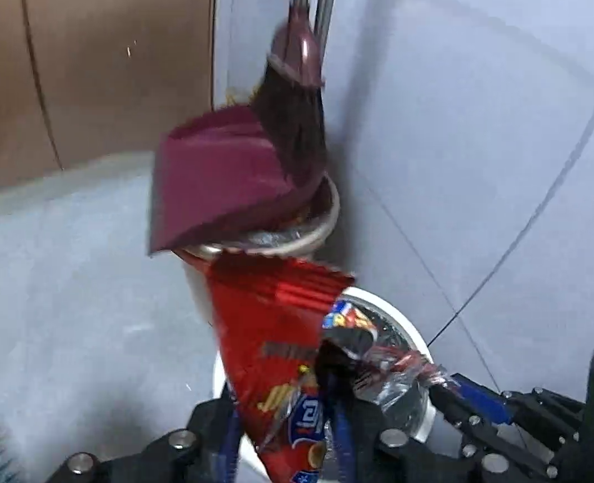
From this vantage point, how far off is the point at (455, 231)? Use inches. 14.3 inches
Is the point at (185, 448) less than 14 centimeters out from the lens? yes
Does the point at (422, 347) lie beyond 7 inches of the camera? yes
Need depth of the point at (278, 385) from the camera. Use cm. 8.5 centimeters
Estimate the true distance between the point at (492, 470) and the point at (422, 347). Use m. 0.345 meters
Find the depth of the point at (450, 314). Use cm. 38.7 centimeters
